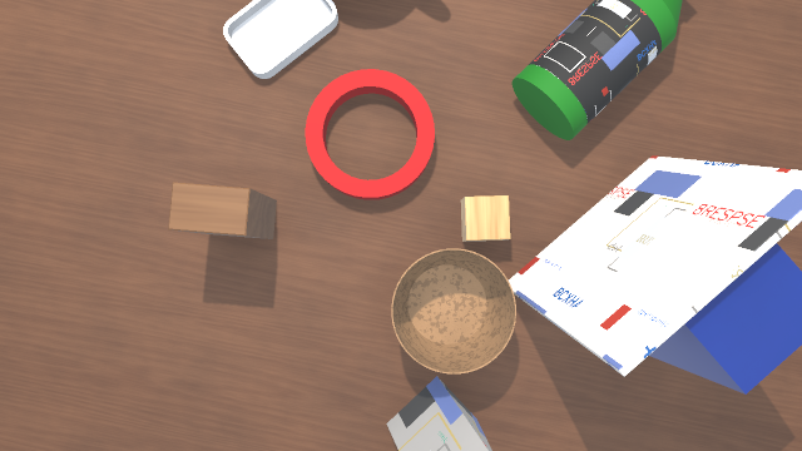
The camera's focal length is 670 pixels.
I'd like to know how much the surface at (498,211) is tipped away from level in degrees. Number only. 0
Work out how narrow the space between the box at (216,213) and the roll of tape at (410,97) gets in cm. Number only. 4
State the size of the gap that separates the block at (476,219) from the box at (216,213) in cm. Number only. 15
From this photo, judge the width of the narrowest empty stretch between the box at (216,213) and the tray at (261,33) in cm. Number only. 10
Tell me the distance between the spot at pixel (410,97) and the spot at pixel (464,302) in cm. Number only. 17
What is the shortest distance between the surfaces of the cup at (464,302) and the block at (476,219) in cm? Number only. 1
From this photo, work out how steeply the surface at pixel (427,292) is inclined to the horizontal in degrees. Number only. 0
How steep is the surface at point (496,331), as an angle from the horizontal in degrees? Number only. 79
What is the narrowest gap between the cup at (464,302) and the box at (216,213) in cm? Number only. 11
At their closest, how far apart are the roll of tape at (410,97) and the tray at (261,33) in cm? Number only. 4
